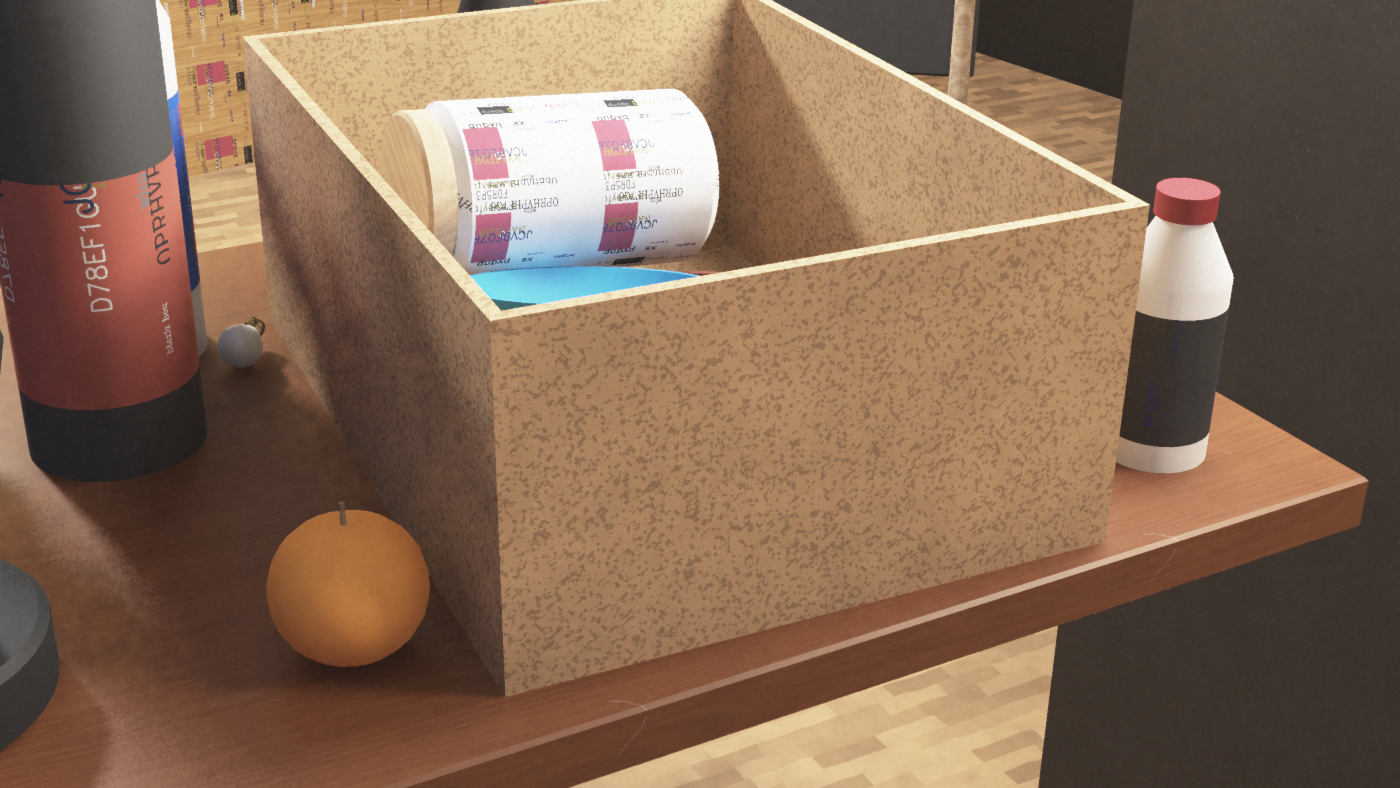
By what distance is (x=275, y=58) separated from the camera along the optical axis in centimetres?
101.6

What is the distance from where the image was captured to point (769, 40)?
1.09 m

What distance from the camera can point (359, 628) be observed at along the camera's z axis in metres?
0.75

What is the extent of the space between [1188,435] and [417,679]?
407 millimetres

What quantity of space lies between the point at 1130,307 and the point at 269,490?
1.377ft

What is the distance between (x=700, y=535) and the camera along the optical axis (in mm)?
774

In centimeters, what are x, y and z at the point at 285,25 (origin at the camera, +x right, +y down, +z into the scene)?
(-85.1, -75.7, 383.1)

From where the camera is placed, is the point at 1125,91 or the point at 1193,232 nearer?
the point at 1193,232

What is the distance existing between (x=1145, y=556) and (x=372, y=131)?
1.605 ft

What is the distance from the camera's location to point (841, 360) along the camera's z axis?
767mm

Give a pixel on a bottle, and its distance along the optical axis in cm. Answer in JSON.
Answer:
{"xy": [1176, 332], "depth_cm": 90.6}

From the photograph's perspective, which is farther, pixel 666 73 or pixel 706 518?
pixel 666 73

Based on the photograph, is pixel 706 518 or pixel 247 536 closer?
pixel 706 518

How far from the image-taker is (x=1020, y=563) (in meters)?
0.86

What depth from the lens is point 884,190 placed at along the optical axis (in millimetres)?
998

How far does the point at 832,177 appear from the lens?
1049 millimetres

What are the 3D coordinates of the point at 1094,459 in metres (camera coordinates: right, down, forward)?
(0.181, 0.030, 0.855)

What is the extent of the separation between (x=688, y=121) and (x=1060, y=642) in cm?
97.1
